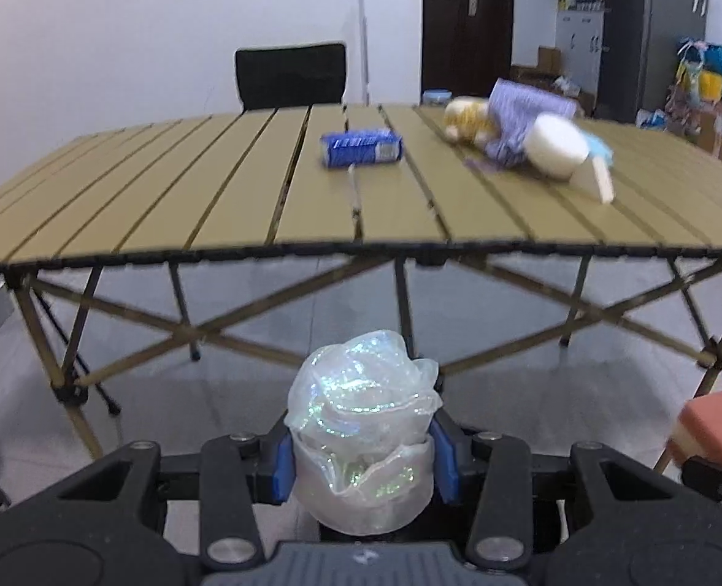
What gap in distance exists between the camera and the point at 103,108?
1.75 meters

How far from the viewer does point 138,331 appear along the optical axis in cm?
103.2

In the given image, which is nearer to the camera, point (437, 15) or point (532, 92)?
point (532, 92)

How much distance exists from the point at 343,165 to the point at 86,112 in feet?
6.41

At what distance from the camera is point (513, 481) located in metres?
0.08

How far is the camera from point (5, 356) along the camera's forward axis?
94.2 cm

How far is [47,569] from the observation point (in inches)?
1.73

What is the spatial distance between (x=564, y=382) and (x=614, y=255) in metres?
0.65

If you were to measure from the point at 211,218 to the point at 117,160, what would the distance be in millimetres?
310

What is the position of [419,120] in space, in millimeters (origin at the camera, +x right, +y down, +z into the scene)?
(86, -255, 640)

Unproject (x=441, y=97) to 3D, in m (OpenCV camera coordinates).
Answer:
(0.359, -0.880, 1.910)

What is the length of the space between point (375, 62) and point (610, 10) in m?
1.96

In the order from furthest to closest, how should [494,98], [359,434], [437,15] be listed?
[437,15]
[494,98]
[359,434]

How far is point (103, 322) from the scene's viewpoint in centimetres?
105.9

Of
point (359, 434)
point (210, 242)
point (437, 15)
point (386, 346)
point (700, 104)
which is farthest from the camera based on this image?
point (437, 15)

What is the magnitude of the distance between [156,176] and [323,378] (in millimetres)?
409

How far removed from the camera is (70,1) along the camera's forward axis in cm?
144.6

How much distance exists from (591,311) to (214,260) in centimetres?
33.3

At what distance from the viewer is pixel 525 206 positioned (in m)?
0.35

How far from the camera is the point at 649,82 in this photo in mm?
2179

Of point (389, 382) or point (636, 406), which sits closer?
point (389, 382)

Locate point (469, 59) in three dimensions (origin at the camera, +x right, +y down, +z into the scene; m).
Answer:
(0.983, -2.146, 3.739)

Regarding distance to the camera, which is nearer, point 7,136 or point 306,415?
point 306,415
